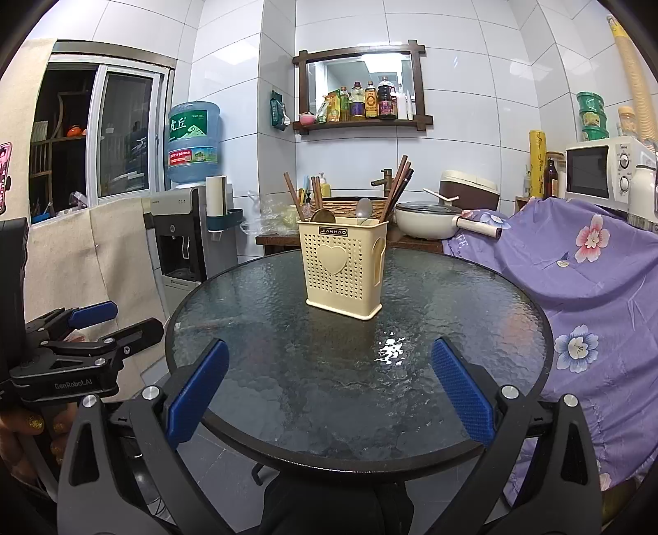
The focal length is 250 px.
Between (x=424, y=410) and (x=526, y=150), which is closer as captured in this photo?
(x=424, y=410)

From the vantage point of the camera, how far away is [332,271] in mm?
420

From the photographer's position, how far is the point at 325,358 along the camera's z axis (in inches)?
12.79

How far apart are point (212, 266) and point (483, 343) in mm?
1080

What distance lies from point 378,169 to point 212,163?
86.2cm

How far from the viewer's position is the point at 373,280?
39.9 cm

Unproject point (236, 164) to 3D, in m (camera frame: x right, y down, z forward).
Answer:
(-0.445, -0.489, 1.103)

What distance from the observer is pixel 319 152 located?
1367 mm

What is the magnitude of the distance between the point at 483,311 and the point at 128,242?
1.335 metres

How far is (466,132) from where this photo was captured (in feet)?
3.537

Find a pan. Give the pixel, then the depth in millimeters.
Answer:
[428,220], 881 millimeters

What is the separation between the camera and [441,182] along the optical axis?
3.582 feet

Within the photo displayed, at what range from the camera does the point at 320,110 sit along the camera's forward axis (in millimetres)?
1210

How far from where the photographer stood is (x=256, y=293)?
0.532m

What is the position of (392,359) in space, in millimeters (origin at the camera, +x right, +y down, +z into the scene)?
(85, 124, 314)

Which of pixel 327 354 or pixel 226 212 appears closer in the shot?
pixel 327 354

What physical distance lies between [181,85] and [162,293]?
1.185 m

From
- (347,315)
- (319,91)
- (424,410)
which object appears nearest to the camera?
(424,410)
